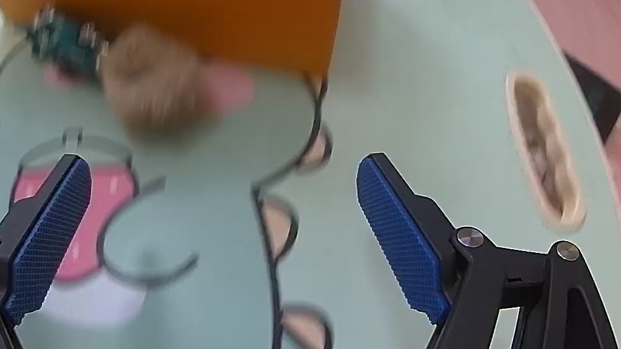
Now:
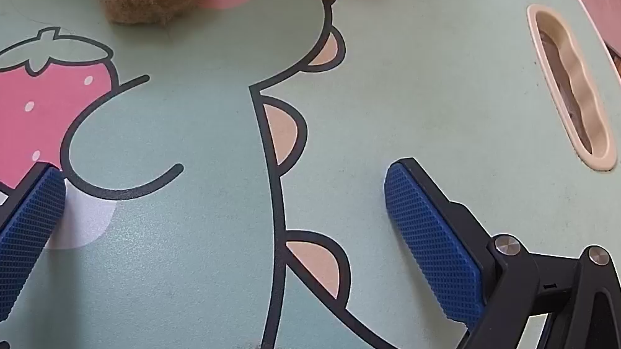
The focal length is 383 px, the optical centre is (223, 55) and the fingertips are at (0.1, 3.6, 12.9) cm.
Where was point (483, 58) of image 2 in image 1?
[458, 138]
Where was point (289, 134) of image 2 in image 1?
[284, 225]
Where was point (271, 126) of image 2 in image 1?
[268, 219]
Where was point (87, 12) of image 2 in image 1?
[104, 115]
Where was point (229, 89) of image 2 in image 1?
[232, 190]
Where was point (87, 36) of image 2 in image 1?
[107, 137]
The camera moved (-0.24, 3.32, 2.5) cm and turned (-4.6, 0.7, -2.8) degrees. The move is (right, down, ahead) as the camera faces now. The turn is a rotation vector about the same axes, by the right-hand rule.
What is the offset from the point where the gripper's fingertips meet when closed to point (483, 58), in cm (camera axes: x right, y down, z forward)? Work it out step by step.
Same point in image 1: (458, 138)
Lens distortion: too large to triangulate
Depth ≈ 14.6 cm
Right of the camera ≈ 11.9 cm
Down from the camera ≈ 0.1 cm
Offset = (right, down, depth) − fingertips = (11.9, 0.1, 14.6) − (0.1, 3.6, 12.9) = (11.8, -3.5, 1.7) cm
Between the fingers? no
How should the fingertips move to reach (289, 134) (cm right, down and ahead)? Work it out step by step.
Same point in image 1: (284, 225)
Lens distortion: too large to triangulate
Depth ≈ 12.6 cm
Right of the camera = (x − centre x) × depth / focal length = (289 − 223) × 12.6 / 383 = 2.2 cm
Down from the camera = (y − centre y) × depth / focal length = (134 − 55) × 12.6 / 383 = 2.6 cm
Offset = (right, down, depth) − fingertips = (2.2, 2.6, 12.6) − (0.1, 3.6, 12.9) = (2.1, -1.0, -0.3) cm
Between the fingers? maybe
